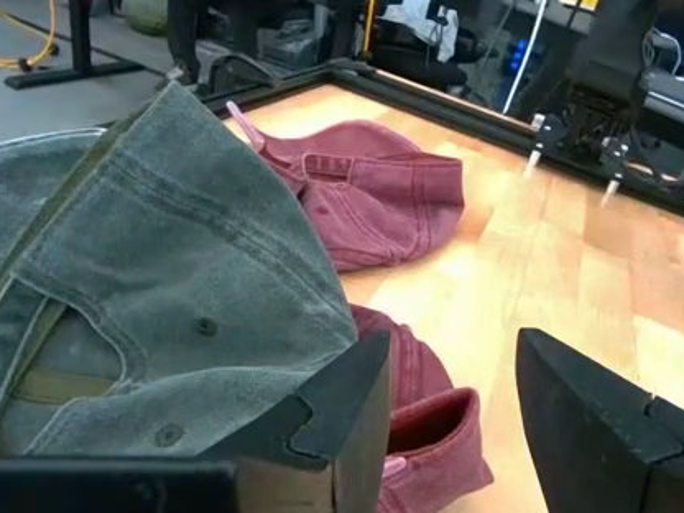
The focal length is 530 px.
**Tell me which of the surface at (97, 222) and the surface at (199, 23) sits nearer to the lens.**
the surface at (97, 222)

**Please compute the straight-line distance between the surface at (199, 23) and the surface at (362, 500). I need it in cm.**
291.7 centimeters

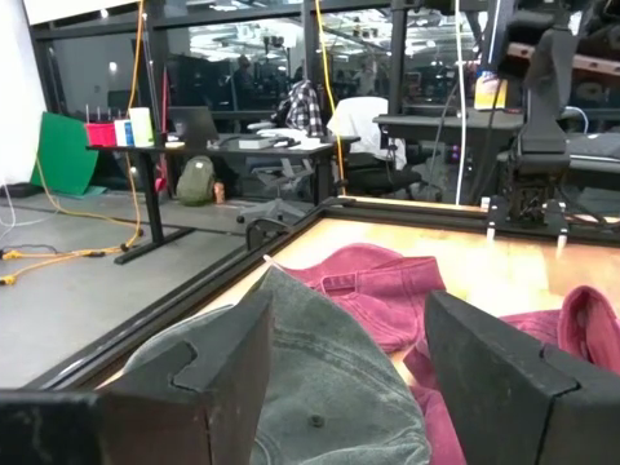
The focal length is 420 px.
**Tell me which of the surface at (3, 84) and the surface at (127, 345) sits nearer to the lens.**
the surface at (127, 345)

**Please compute the straight-line distance between the surface at (10, 216) and the surface at (3, 84). I need it in cm.**
101.4 centimeters

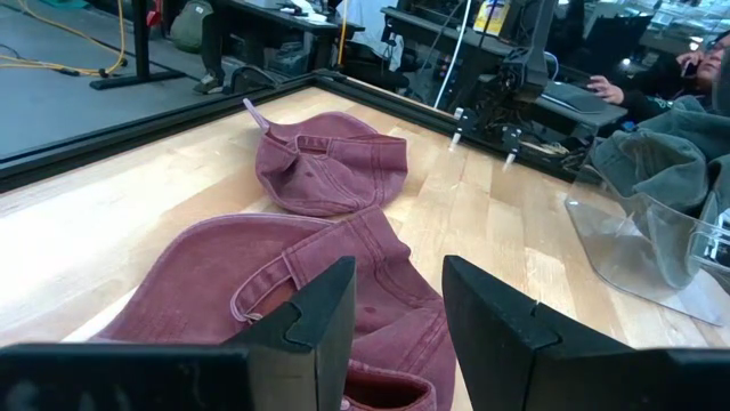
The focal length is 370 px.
**Tell me which of the surface at (384, 107) and the surface at (663, 298) sits nearer to the lens.**
the surface at (663, 298)

**Please compute the straight-line distance between the surface at (403, 38) and the surface at (500, 267). I need it in cm.**
103.5 centimeters

